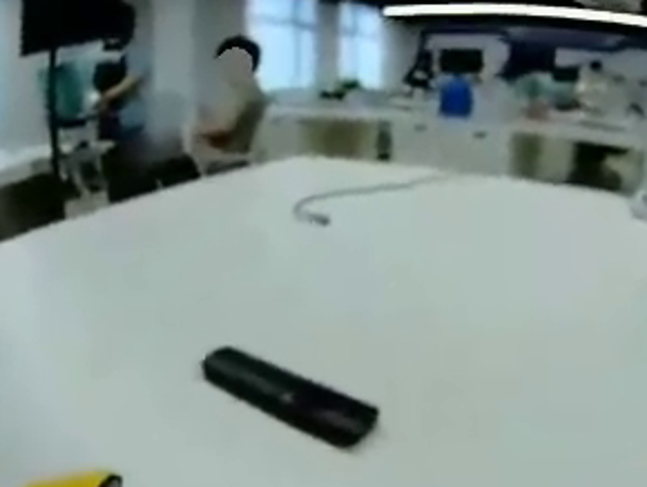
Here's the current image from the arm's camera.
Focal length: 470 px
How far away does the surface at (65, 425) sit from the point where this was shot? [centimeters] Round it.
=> About 29 centimeters
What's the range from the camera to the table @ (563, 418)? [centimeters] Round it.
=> About 28 centimeters
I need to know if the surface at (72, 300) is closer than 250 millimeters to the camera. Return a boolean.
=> False
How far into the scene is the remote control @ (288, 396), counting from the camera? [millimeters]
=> About 312 millimeters
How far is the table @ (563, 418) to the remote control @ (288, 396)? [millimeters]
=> About 194 millimeters
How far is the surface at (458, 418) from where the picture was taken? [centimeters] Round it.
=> About 30 centimeters
